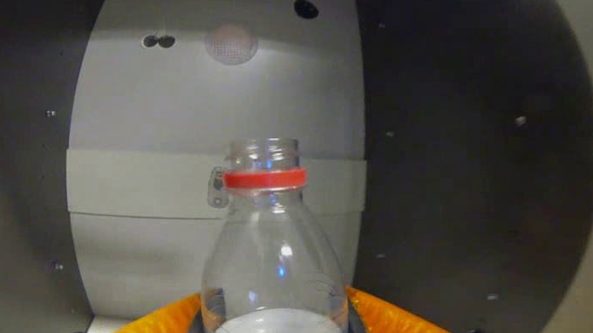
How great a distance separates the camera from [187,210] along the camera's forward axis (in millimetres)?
267

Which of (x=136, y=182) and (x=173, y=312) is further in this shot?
(x=136, y=182)

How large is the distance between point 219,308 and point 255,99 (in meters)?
0.258

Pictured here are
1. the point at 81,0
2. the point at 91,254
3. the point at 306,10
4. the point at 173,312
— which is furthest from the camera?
the point at 306,10

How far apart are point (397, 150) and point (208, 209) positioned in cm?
22.1

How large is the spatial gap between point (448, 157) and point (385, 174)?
0.316 ft

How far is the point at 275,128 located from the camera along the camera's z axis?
306 millimetres

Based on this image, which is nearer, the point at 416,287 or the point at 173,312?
the point at 173,312

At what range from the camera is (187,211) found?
267 millimetres

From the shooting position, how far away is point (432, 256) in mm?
233

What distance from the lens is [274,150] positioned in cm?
10.0

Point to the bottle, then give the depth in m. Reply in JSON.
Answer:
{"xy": [277, 293], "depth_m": 0.091}

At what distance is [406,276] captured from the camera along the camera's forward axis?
0.262m

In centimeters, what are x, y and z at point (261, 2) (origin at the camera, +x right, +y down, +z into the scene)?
(-4.1, -25.1, 30.2)

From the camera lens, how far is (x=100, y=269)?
9.20 inches

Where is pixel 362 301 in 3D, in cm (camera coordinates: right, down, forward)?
(3.5, 7.7, 12.1)

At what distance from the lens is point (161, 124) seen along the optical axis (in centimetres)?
26.4

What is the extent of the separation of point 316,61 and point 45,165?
33.7cm
